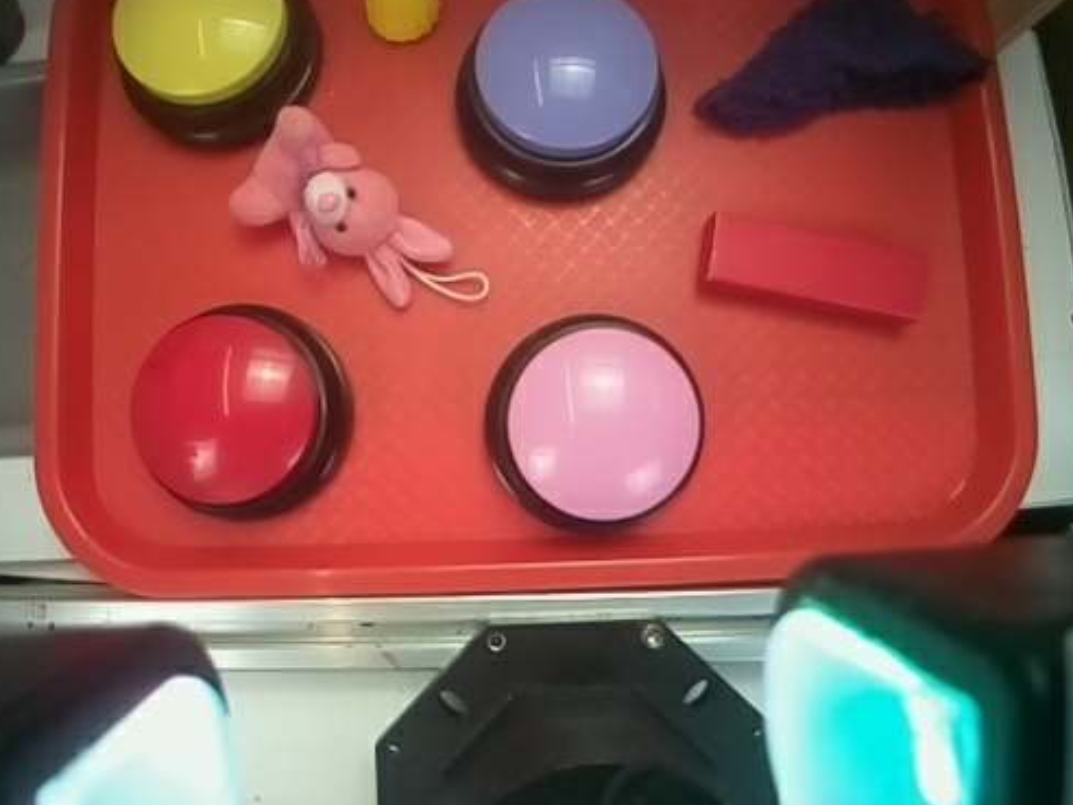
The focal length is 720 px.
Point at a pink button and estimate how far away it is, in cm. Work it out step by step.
Pixel: (594, 422)
Opposite edges: (487, 423), (701, 423)
Size in pixels = 701 − 487 = 214 px
Real size ≈ 8.3 cm
Depth = focal length × real size ÷ size in pixels = 720 × 8.3 ÷ 214 = 27.9 cm
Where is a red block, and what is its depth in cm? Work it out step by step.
Pixel: (814, 267)
Opposite edges: (702, 250), (926, 288)
Size in pixels = √((926 − 702)² + (288 − 250)²) = 227 px
Real size ≈ 9.8 cm
Depth = focal length × real size ÷ size in pixels = 720 × 9.8 ÷ 227 = 31.1 cm
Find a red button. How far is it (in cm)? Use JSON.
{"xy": [234, 409], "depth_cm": 26.7}
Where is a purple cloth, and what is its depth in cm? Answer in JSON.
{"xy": [845, 51], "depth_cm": 30.0}
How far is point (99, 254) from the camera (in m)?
0.307
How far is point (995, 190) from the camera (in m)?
0.295
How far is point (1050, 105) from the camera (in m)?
0.315
